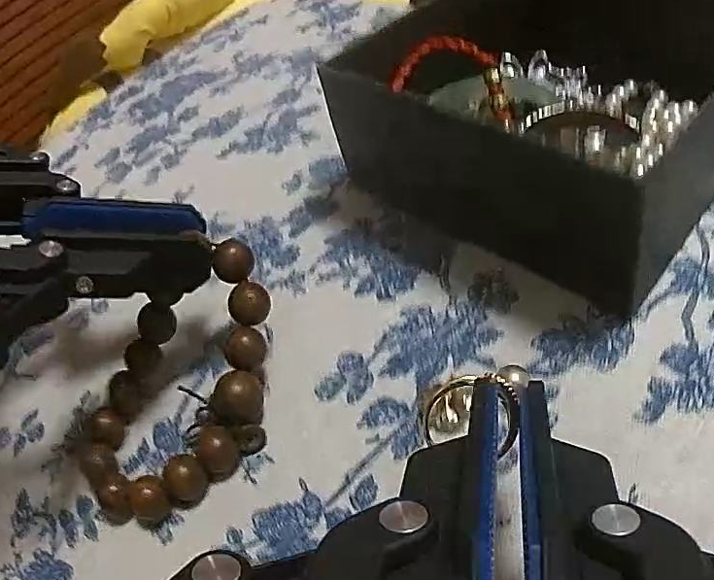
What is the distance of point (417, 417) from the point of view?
0.170 m

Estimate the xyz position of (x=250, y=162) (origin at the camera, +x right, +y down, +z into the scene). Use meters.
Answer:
(-0.053, -0.059, 0.280)

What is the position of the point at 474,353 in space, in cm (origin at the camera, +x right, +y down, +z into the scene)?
(3.5, 1.9, 17.8)

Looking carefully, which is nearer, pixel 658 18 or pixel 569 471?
pixel 569 471

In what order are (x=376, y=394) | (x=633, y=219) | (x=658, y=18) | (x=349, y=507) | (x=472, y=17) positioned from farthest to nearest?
(x=472, y=17)
(x=658, y=18)
(x=376, y=394)
(x=349, y=507)
(x=633, y=219)

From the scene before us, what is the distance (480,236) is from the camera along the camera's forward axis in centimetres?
19.8

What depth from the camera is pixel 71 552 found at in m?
0.170

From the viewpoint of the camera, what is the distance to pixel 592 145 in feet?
0.647

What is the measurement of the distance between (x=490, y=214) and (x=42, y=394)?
189 mm

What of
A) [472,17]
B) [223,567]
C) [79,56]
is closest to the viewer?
[223,567]

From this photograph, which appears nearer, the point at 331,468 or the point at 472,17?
the point at 331,468

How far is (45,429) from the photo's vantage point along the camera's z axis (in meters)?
0.207

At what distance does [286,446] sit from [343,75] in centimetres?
12.1

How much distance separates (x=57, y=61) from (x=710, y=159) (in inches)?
35.73

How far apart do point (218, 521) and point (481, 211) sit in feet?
0.413

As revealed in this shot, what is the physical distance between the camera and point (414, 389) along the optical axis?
17.6cm

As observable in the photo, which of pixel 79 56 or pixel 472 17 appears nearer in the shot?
pixel 472 17

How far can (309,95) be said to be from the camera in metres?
0.310

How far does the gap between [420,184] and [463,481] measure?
129 millimetres

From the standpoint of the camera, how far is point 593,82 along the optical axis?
0.251 meters

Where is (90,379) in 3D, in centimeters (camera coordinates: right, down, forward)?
(-10.6, 3.5, 21.7)

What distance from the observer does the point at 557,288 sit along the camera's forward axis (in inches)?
7.23

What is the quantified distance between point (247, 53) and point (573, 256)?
0.291m
